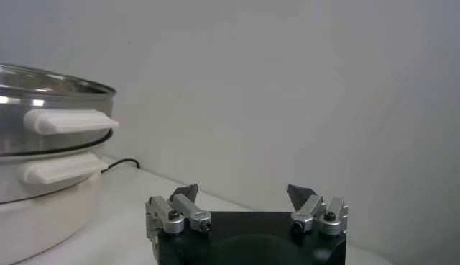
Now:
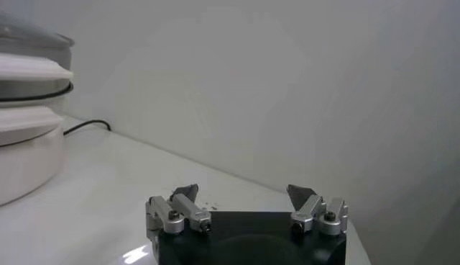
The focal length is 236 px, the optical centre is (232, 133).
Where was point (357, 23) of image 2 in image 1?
[382, 59]
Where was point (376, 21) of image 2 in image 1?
[402, 57]
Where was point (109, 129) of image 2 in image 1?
[138, 167]
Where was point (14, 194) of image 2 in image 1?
[59, 239]
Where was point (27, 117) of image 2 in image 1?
[77, 166]
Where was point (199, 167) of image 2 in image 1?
[227, 204]
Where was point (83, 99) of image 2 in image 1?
[116, 139]
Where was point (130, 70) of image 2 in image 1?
[160, 111]
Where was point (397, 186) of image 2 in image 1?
[444, 225]
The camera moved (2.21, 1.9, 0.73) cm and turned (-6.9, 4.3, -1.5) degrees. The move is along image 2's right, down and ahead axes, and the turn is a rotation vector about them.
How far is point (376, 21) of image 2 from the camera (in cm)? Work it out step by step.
Same point in image 1: (402, 57)
Lens distortion: small
Corrected for the turn = (402, 57) rotated by (6.9, -4.3, 1.5) degrees = (385, 33)
Disparity in y = 33 - 21 = 12 px
Pixels from centre = 33 - 133 = -100 px
Depth = (focal length * move down - pixels from centre * move ahead) / disparity = (236 * 1.9 - (-100) * 0.73) / 12 = (448.4 - (-73)) / 12 = 521.4 / 12 = 43.4 cm
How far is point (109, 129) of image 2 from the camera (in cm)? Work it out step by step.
Same point in image 1: (138, 167)
Lens distortion: small
Corrected for the turn = (138, 167) rotated by (6.9, -4.3, 1.5) degrees = (117, 136)
Disparity in x = 117 - 109 = 8 px, too small to triangulate
Estimated depth ≈ 62.9 cm
